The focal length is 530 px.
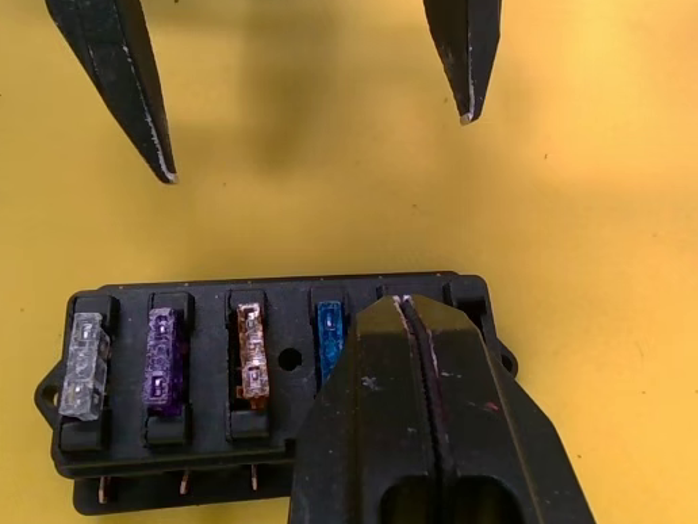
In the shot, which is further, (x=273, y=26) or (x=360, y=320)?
(x=273, y=26)

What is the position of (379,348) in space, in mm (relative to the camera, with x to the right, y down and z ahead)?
(4, 12, 74)

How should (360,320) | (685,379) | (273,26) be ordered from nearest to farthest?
1. (360,320)
2. (685,379)
3. (273,26)

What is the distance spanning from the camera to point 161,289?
0.11m

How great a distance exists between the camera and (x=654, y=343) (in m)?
0.13

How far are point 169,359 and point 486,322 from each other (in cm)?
6.6

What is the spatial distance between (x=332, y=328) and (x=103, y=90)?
0.07 metres

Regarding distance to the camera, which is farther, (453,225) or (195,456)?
(453,225)

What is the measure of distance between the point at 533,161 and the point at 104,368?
0.12m

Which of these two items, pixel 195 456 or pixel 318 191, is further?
pixel 318 191

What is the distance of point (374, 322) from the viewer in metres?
0.09

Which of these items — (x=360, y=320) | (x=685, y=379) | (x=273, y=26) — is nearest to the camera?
(x=360, y=320)

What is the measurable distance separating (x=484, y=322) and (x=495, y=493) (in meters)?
0.06

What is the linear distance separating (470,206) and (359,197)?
0.03 metres

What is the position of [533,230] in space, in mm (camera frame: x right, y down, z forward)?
(51, -9, 145)

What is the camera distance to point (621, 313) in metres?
0.14

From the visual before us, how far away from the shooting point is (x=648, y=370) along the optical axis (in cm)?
13.2

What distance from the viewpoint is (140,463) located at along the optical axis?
0.10 meters

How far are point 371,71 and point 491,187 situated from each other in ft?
0.17

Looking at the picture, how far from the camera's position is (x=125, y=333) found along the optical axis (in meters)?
0.11

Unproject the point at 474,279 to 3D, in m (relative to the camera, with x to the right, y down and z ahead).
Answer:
(0.028, 0.004, 0.118)

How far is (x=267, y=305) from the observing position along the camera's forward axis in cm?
11.2

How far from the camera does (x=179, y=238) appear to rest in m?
0.14
